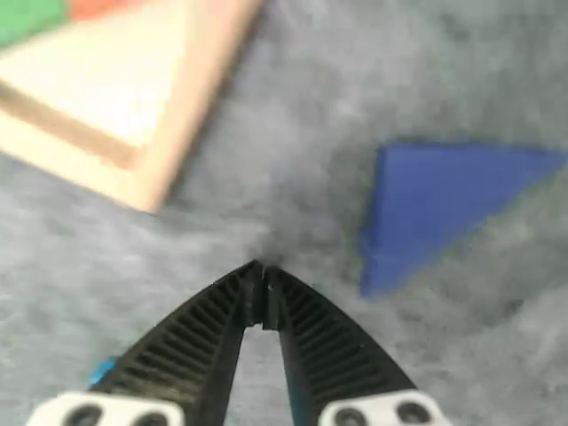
Q1. what depth is the dark blue triangle at pixel [435, 201] at
No need to be exact. Spell it out.
A1. eleven centimetres

Q2. I want to know how far point [384, 372] is from the camera. No need to be exact. Spell it out.
A2. eight centimetres

Q3. What's the camera-distance offset of point [157, 320] beyond point [231, 66]? No need to be exact. Spell it out.
A3. three centimetres

